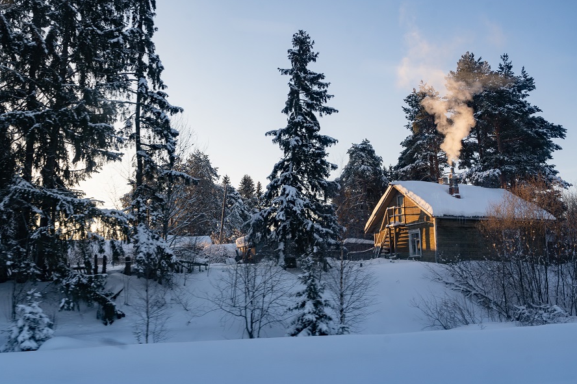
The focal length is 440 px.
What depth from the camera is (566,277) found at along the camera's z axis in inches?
709

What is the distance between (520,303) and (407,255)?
1438cm

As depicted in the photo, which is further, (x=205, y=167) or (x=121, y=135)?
(x=205, y=167)

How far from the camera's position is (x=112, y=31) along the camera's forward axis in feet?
62.7

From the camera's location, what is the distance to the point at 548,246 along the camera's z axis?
67.5ft

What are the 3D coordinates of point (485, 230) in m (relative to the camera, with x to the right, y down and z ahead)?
(10.56, 2.10, 23.80)

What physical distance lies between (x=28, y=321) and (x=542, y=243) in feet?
64.0

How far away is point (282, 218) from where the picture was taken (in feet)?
79.4

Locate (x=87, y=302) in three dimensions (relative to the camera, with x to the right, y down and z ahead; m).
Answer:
(-7.99, 4.39, 17.15)

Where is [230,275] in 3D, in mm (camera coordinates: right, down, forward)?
(-2096, 3022, 15827)

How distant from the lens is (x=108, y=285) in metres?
20.1

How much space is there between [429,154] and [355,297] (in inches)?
1127

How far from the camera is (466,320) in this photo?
636 inches

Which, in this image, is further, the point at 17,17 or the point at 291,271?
the point at 291,271

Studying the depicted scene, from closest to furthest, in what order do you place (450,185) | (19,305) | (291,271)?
(19,305) < (291,271) < (450,185)

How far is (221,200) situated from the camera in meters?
58.9

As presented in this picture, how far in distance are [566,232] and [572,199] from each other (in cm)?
301

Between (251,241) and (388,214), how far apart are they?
1355 centimetres

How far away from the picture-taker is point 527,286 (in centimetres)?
1800

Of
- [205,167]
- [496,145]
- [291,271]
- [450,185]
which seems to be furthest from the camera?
[205,167]

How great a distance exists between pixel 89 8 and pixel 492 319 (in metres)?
21.4

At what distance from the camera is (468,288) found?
20.1 metres

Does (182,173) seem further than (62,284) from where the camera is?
Yes
